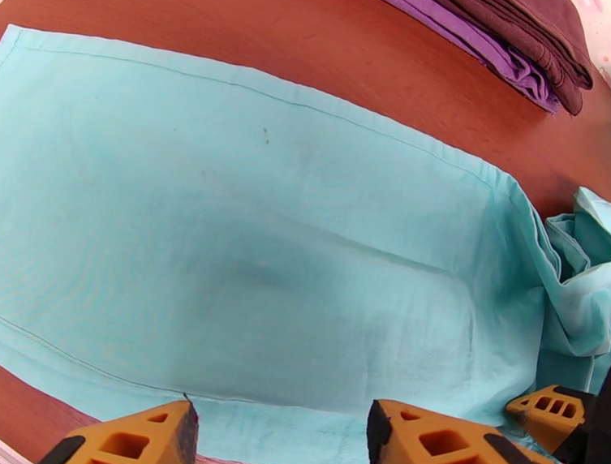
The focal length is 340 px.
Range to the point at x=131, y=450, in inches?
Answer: It's roughly 2.5 in from the lens.
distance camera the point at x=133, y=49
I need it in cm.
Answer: It's 15.7 cm away.
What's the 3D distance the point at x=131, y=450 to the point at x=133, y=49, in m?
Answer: The distance is about 0.194 m.
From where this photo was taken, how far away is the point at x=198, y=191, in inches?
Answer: 6.1 in from the camera.
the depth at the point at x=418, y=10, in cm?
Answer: It's about 20.4 cm away.
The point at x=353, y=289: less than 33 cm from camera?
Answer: yes
